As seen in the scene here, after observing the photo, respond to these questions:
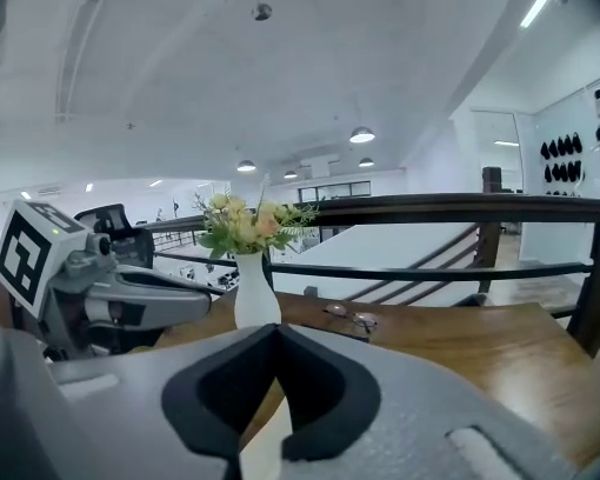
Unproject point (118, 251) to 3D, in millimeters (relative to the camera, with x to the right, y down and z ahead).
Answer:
(-865, 56, 595)

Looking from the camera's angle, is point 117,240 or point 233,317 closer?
point 233,317

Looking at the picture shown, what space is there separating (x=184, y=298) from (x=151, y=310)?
0.028 meters

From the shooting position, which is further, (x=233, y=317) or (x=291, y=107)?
(x=291, y=107)

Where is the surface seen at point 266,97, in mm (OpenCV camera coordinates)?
(-572, -2753, 2819)

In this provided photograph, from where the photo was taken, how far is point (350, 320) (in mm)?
397

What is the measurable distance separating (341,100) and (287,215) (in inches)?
162.82

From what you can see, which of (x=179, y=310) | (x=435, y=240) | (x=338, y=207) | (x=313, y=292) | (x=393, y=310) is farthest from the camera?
(x=313, y=292)

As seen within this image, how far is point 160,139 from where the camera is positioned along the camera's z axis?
2870 millimetres

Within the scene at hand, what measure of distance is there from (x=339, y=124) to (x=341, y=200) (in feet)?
14.892

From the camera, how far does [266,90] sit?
2.633 metres

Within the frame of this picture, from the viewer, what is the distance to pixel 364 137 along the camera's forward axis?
10.613 feet

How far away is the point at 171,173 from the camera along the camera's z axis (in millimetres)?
3884

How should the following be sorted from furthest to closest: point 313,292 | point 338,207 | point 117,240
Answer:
point 313,292 → point 117,240 → point 338,207

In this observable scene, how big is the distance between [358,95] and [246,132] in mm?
2667

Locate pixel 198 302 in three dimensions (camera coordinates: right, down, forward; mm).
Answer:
(-87, 55, 133)

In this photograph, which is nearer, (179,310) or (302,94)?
(179,310)

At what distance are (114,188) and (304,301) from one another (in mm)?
5761

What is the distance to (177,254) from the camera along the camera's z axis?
3.105 ft

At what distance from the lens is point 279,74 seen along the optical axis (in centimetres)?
233.6

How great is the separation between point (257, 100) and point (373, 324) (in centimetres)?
395.0

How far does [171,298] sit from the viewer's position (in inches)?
4.51

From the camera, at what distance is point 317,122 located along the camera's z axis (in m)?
3.890
